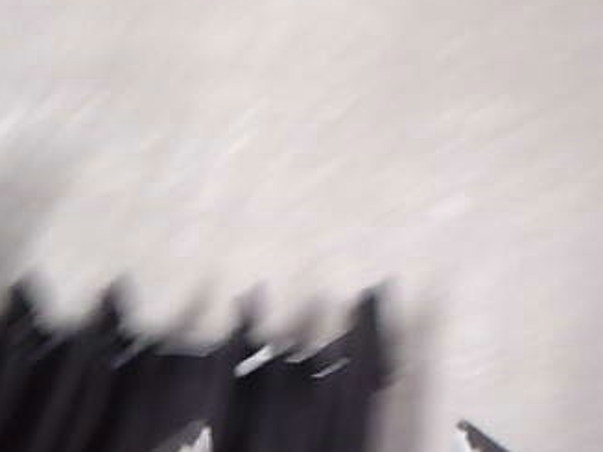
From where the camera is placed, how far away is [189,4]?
2.224 ft

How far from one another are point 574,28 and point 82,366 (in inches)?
16.35

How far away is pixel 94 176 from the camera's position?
1.883 ft

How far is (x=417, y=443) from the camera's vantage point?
1.365ft

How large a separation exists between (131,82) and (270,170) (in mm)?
147

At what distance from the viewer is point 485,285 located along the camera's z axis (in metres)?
0.471

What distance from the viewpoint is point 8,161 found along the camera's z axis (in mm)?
596

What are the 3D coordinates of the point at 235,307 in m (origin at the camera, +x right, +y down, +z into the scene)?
(-0.039, 0.048, 0.488)

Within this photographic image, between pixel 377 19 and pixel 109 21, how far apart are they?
0.213 metres

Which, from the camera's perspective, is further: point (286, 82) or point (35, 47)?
point (35, 47)

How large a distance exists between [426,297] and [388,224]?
0.060 m

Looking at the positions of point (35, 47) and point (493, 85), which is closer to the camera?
point (493, 85)

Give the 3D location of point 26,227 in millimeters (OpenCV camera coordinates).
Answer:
(-179, 2, 553)

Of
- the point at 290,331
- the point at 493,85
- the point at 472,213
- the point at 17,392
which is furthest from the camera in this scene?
the point at 493,85

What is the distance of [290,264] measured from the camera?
1.644 feet

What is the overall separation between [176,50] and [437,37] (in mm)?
197

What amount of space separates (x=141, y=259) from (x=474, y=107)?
0.242 meters

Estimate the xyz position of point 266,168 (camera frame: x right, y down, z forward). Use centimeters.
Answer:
(-2.3, -3.8, 55.5)

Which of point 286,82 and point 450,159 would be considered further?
point 286,82

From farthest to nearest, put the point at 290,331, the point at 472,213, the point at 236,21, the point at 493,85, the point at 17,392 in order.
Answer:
the point at 236,21
the point at 493,85
the point at 472,213
the point at 290,331
the point at 17,392

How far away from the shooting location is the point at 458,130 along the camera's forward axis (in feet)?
1.808

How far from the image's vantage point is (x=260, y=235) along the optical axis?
52.0 cm

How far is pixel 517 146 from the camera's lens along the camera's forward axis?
0.533 meters
